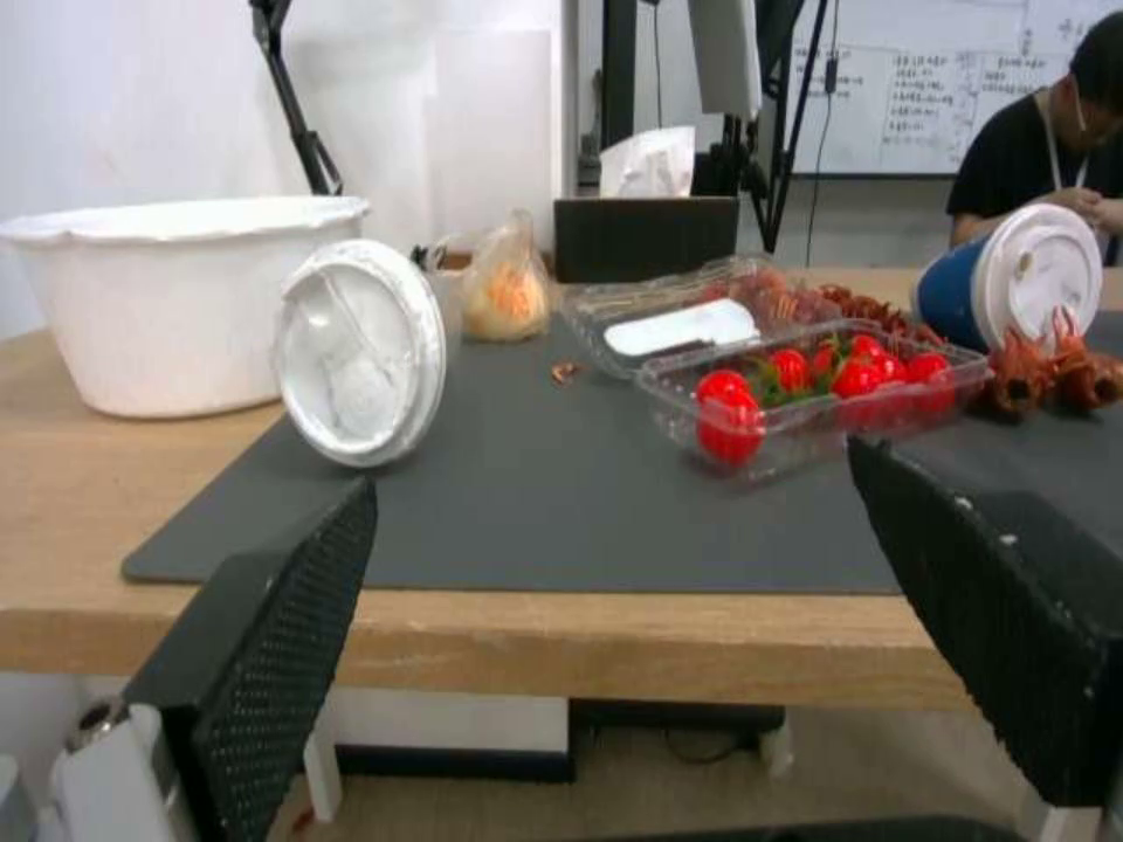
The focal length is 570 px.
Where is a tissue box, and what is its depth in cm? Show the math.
Pixel: (610, 241)
Endpoints: (554, 241), (736, 239)
Size in pixels = √((736 - 554)² + (241 - 239)²) = 182 px
Physical size ≈ 22.7 cm
Distance = focal length · physical size / size in pixels = 570 · 22.7 / 182 = 71.1 cm
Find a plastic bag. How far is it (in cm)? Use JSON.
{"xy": [504, 278], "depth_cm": 48.8}
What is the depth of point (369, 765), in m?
1.139
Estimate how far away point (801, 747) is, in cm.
116.2
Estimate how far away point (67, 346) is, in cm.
36.5
